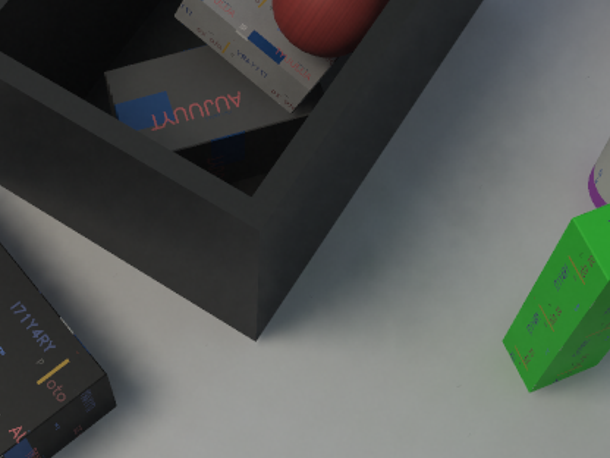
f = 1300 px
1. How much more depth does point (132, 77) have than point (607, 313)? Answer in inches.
4.1 inches
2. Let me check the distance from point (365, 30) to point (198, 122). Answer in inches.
4.7 inches
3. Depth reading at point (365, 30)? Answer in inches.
28.5 inches
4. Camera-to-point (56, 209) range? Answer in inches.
31.6 inches
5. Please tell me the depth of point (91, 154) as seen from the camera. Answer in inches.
27.0 inches
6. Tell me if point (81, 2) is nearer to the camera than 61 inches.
yes
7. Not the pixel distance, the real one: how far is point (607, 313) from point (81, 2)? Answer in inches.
13.9 inches
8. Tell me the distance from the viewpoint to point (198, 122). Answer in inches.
30.6 inches
